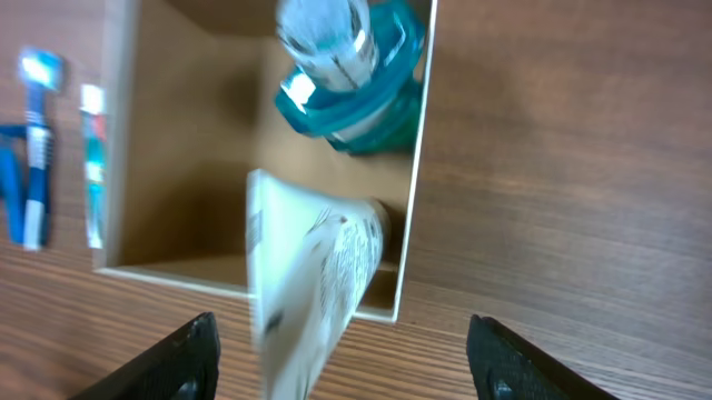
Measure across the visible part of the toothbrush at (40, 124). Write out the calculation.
True size ≈ 18.2 cm
Endpoints: (40, 50), (40, 247)
Apparent size = 247 − 50 = 197 px
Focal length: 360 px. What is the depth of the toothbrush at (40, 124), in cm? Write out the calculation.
Depth = focal length × true size / apparent size = 360 × 18.2 / 197 = 33.3 cm
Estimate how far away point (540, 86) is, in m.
0.273
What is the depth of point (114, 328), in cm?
33.8
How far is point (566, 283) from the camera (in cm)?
27.6
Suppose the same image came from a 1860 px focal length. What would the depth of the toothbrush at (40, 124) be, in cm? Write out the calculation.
Depth = focal length × true size / apparent size = 1860 × 18.2 / 197 = 171.8 cm
